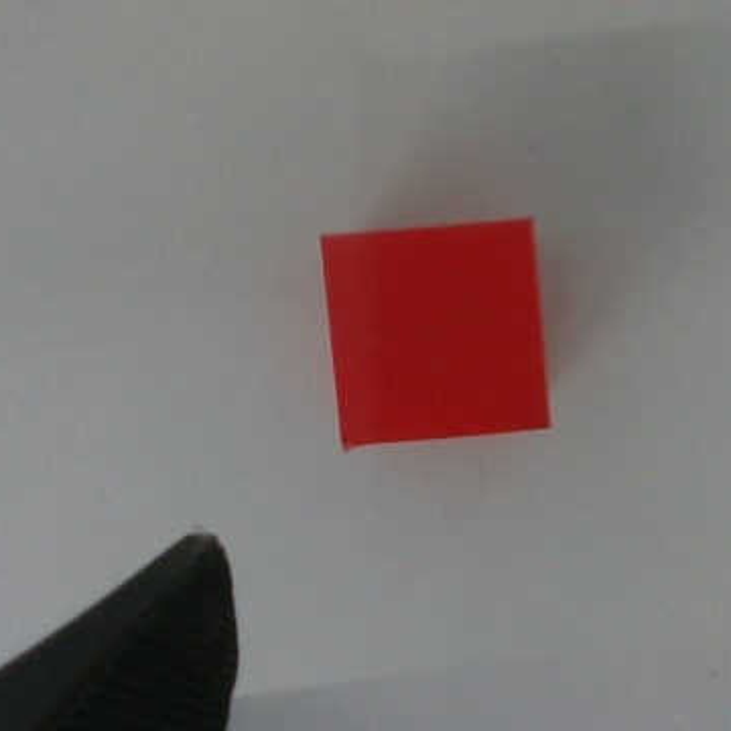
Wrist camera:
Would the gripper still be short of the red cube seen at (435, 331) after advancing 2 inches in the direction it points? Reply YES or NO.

YES

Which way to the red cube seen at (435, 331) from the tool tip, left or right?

left

